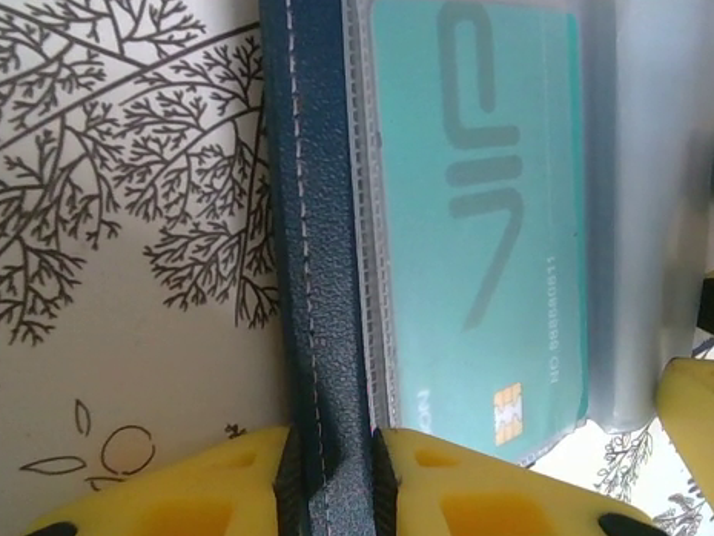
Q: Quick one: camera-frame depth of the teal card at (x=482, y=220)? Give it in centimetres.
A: Roughly 10.8 centimeters
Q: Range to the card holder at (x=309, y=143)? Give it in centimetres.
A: Roughly 8.5 centimeters
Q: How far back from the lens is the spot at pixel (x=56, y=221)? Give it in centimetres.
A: Roughly 7.4 centimeters
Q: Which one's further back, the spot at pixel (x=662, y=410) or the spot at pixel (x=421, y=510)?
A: The spot at pixel (x=662, y=410)
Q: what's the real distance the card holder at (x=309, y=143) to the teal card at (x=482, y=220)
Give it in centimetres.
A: Roughly 3.8 centimeters
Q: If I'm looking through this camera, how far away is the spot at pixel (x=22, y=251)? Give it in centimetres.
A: Roughly 7.2 centimeters
